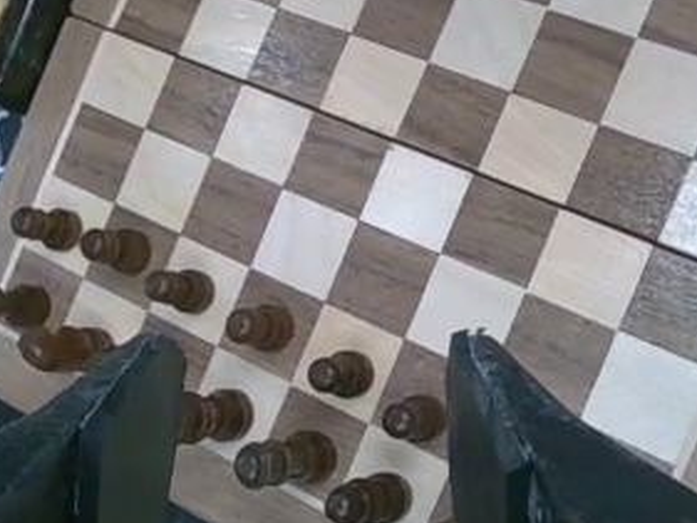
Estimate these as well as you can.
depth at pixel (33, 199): 40.9 cm
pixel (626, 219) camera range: 32.8 cm
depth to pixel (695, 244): 32.0 cm
